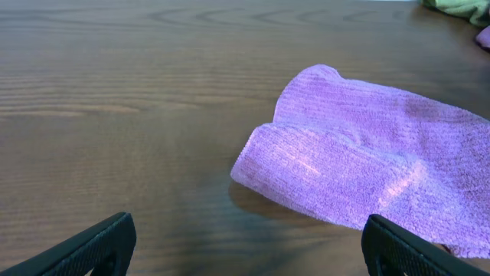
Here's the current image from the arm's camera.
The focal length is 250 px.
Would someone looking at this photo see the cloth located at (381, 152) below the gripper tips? No.
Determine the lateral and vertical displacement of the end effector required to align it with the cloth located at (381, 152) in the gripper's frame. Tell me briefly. The gripper should go 13.6 cm right and 5.0 cm down.
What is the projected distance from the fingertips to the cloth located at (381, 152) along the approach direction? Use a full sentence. The gripper's remaining advance to be level with the cloth located at (381, 152) is 14.8 cm.
